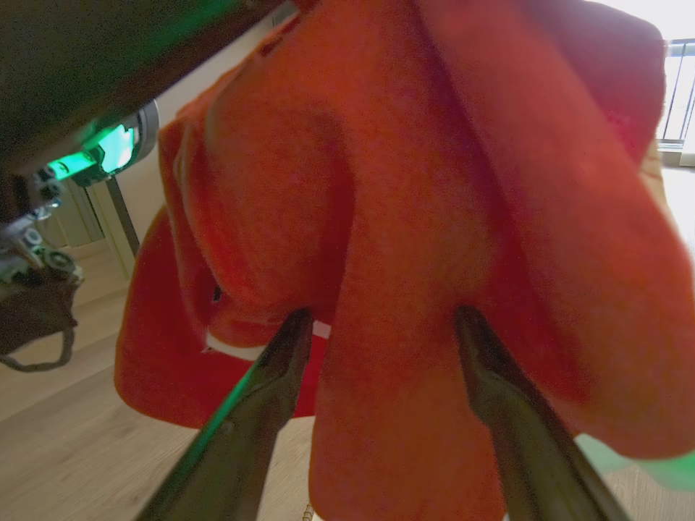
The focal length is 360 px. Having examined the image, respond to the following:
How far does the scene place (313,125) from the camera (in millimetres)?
87

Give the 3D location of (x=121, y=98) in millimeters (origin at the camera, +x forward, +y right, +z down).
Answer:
(85, -52, -37)

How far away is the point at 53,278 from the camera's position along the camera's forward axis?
0.12 metres

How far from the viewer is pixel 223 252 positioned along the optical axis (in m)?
0.10

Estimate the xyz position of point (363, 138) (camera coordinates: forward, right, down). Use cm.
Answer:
(8.6, 0.4, -2.9)

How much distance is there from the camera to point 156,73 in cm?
8.2

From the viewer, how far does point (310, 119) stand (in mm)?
87

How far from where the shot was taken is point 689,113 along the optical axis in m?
2.40

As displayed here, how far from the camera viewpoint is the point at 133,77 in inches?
3.15

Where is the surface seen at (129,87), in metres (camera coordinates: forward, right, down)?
(0.082, -0.048, -0.039)

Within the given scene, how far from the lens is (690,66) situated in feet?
7.62

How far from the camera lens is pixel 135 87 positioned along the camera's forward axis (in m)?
0.08
